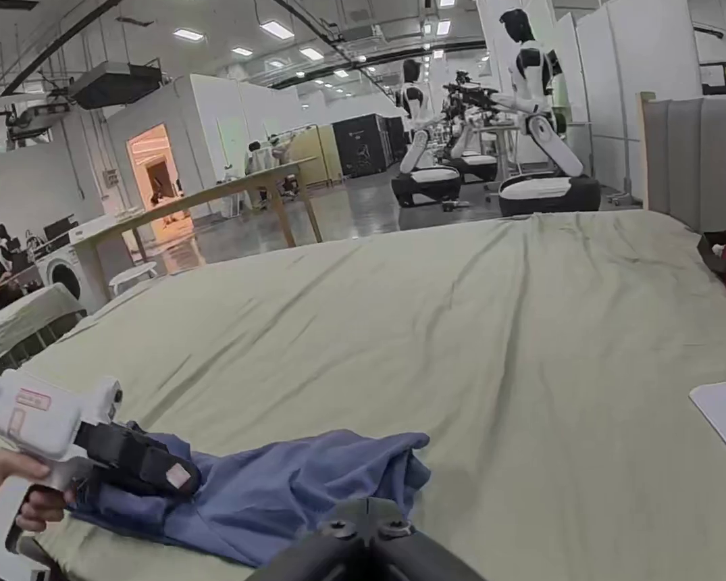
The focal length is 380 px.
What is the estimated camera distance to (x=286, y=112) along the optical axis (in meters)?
8.05

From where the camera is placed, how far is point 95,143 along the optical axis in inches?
253.56

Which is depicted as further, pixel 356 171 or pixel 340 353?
pixel 356 171

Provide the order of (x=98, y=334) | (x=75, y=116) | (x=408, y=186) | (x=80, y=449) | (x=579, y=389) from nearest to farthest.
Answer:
(x=80, y=449) < (x=579, y=389) < (x=98, y=334) < (x=408, y=186) < (x=75, y=116)

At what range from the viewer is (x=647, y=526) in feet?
0.68

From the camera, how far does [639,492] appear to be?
236 mm

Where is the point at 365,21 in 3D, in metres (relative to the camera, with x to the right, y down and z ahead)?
(0.018, -6.225, 7.519)

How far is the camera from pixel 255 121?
7.93 metres

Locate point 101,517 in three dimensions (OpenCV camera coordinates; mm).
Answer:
(-284, 231, 296)

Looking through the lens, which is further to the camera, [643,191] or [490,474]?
[643,191]

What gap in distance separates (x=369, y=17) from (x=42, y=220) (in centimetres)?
805.4

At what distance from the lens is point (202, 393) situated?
531 mm

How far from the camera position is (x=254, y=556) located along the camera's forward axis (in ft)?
0.84

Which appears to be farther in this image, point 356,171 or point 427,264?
point 356,171

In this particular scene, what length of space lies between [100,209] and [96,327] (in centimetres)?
750.6

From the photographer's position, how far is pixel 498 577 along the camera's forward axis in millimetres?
211

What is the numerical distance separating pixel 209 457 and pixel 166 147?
26.995 feet

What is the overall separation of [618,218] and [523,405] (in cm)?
84.7

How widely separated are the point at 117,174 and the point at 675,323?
356.19 inches

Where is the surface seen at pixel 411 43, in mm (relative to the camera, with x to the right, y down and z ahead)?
(1061, -5679, 7647)

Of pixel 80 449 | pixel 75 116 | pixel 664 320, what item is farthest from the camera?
pixel 75 116

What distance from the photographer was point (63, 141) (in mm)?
6069

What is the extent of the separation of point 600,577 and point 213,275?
129.5 centimetres
